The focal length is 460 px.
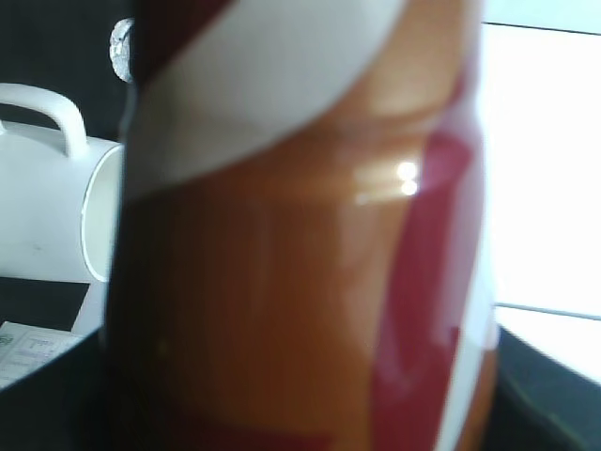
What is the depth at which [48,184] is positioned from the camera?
20.6 centimetres

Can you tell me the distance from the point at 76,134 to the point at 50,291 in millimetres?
164

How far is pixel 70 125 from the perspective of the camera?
0.198 metres

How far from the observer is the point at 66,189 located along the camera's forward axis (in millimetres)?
206

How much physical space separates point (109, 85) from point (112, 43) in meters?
0.031

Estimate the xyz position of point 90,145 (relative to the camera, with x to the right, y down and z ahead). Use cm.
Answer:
(-9.8, -2.9, 21.4)

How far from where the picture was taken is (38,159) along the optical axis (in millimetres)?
208

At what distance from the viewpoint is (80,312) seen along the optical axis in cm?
35.1

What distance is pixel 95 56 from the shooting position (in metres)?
0.340

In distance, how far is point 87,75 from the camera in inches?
13.14

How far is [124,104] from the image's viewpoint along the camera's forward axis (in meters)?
0.380

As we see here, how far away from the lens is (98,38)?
1.121ft

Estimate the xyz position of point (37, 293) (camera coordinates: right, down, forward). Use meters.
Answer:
(-0.175, 0.056, 0.306)

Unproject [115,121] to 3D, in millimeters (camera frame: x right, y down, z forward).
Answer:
(-149, -69, 371)

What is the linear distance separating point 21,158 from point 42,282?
134 mm
